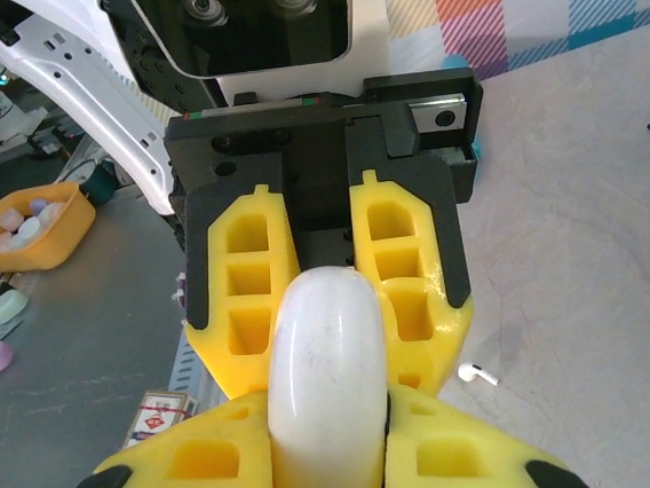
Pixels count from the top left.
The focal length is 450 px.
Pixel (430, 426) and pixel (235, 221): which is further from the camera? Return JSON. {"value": "pixel (235, 221)"}
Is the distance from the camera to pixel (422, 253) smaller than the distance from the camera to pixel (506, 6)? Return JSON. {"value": true}
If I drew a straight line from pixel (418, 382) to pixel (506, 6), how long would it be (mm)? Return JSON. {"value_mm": 694}
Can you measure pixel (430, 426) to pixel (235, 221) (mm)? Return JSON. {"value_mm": 66}
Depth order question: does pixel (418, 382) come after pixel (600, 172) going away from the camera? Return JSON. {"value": false}
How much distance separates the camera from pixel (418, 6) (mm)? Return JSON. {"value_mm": 636}
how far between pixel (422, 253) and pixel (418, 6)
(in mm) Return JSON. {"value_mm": 639}
